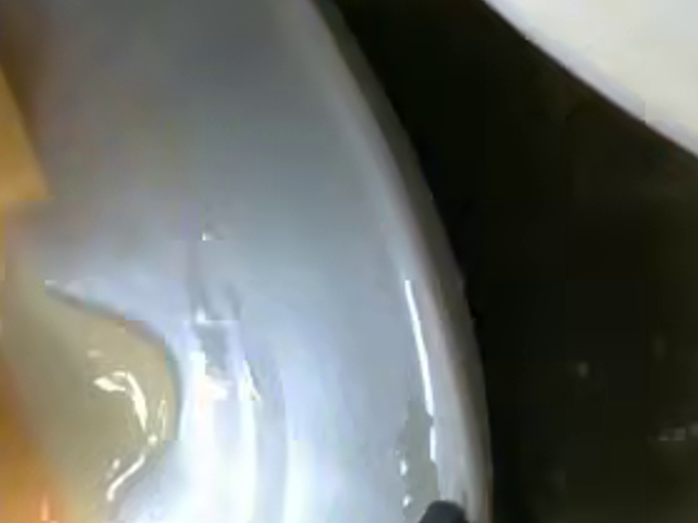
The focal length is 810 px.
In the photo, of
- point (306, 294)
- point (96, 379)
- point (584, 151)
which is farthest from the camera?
point (96, 379)

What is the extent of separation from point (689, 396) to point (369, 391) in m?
0.039

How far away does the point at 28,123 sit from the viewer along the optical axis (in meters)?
0.120

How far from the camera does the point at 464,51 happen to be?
0.289ft

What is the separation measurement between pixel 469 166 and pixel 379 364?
0.091 ft

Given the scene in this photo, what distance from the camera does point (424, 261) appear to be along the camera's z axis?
3.77 inches

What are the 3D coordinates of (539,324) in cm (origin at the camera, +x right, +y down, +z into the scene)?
(2.2, 0.7, 9.3)

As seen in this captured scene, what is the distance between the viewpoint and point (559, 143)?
0.281 ft

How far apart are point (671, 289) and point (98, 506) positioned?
9.4 cm

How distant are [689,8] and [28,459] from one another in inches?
4.50

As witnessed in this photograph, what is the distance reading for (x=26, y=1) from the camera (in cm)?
11.5

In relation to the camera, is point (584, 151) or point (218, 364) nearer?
point (584, 151)

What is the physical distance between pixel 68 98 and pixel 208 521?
0.063 metres

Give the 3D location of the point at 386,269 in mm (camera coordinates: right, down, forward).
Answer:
(5, 1, 98)

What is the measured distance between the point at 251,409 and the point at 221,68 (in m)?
0.045

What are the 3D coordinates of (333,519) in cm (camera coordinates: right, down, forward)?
(-0.2, 3.5, 11.2)

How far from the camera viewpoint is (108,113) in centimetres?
11.3

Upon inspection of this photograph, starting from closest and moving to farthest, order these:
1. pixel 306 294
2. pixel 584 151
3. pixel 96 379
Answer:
pixel 584 151
pixel 306 294
pixel 96 379

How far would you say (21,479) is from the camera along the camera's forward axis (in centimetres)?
13.2

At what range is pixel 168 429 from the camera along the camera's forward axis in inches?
4.82

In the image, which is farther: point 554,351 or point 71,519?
point 71,519

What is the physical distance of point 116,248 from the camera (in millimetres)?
118
